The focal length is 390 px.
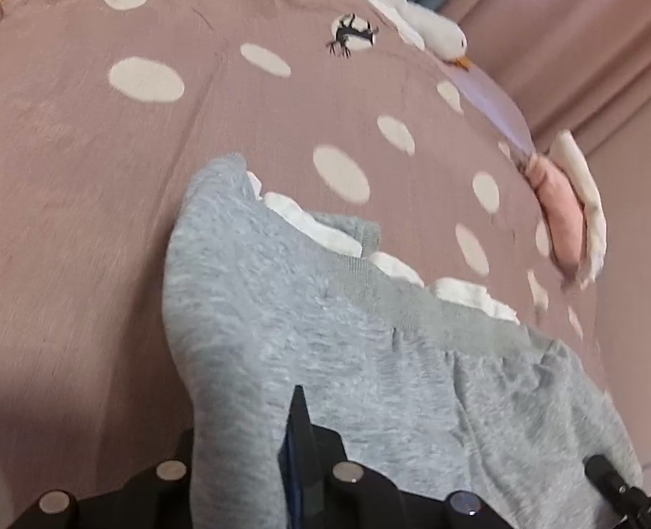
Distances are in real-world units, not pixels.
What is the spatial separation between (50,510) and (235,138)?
0.288 meters

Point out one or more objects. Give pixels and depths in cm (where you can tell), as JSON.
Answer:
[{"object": "small grey garment", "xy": [294, 318]}, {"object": "mauve spotted bedspread", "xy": [12, 267], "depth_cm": 13.6}]

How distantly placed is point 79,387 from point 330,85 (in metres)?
0.462

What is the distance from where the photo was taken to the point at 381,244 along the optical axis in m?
0.335

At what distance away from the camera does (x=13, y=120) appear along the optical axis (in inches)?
6.85

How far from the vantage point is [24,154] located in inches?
6.64

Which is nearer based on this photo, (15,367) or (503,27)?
(15,367)

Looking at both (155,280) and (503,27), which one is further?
(503,27)

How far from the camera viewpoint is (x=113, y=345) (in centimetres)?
15.2

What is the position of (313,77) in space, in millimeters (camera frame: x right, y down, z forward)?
(-8, -243, 459)

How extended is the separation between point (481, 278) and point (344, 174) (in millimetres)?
210

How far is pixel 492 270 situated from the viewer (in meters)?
0.473

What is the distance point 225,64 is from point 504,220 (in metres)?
0.499

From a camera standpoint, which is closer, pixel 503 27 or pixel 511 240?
pixel 511 240

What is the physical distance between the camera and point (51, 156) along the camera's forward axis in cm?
18.1

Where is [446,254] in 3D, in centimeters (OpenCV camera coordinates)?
(13.4, -1.3, 41.0)

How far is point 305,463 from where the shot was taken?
81 millimetres

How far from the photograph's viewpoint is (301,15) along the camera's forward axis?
482 mm
